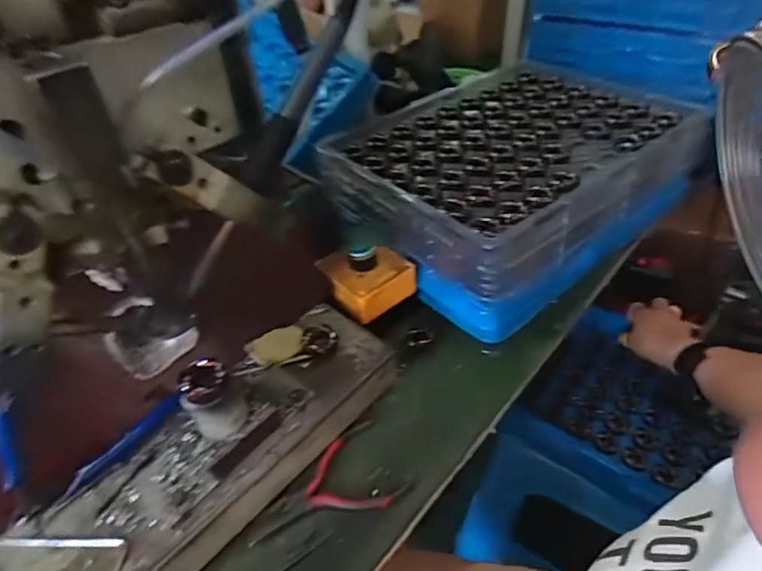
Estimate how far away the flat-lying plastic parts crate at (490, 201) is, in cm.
56.7
